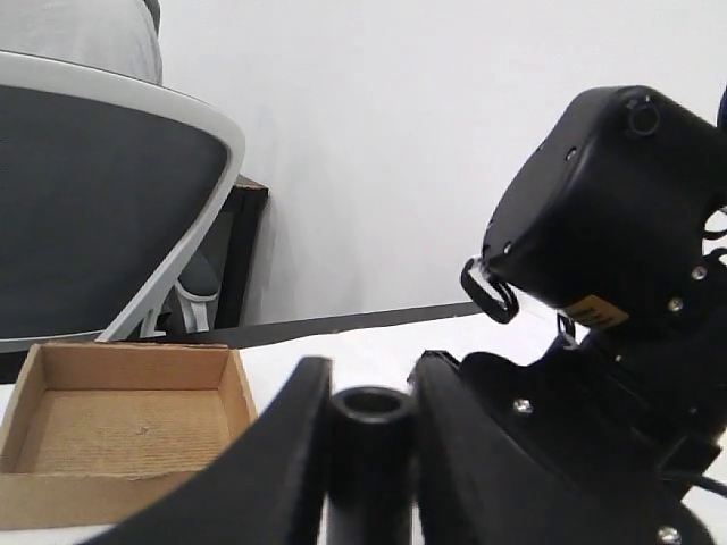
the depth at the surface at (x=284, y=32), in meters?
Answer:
1.445m
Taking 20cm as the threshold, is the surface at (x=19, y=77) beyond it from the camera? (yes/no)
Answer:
yes
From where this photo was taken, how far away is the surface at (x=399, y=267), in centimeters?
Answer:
116.0cm
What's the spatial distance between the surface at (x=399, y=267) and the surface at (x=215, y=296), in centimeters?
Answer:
37.2cm
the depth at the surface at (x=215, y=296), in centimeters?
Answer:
107.7cm
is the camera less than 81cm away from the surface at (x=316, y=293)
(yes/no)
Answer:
no
